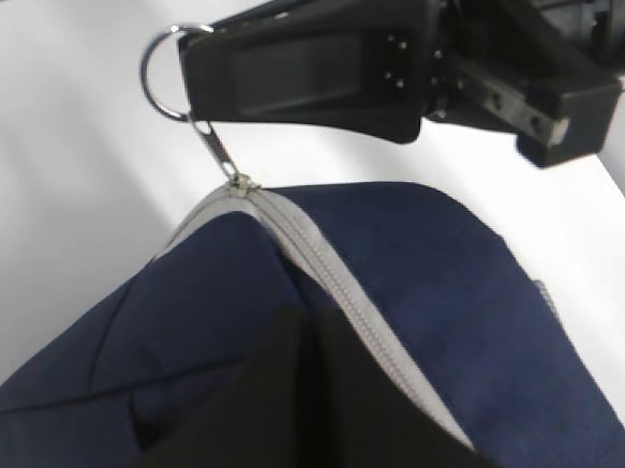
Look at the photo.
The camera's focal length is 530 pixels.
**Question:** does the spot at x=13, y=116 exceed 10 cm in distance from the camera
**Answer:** yep

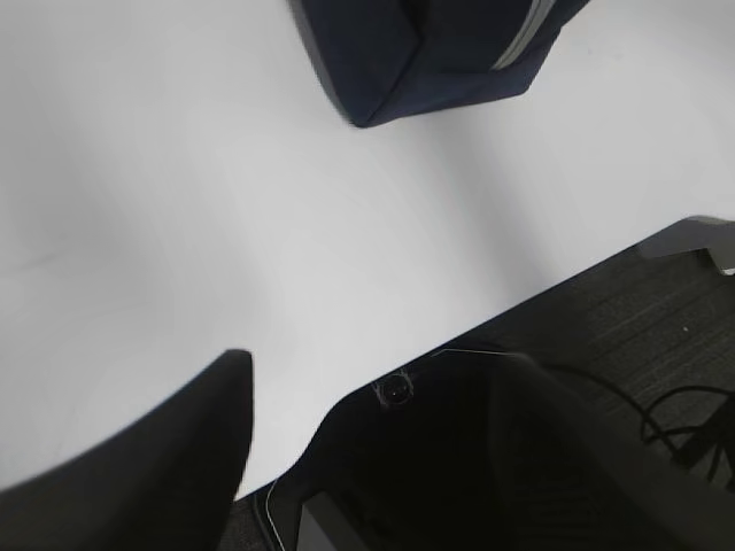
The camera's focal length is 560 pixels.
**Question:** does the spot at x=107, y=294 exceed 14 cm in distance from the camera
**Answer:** yep

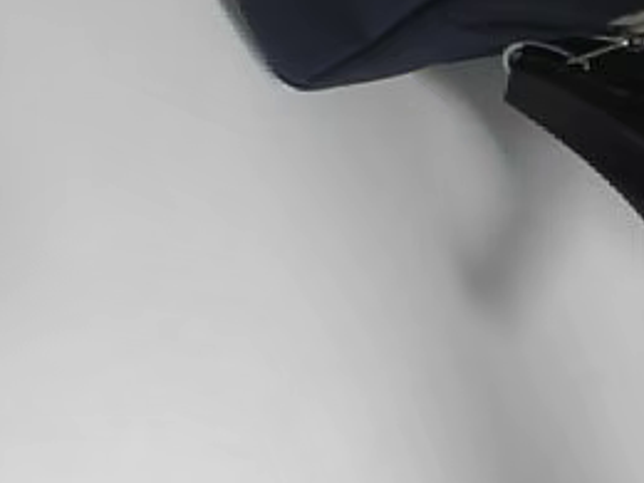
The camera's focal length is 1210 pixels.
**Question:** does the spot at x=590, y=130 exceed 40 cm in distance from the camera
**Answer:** nope

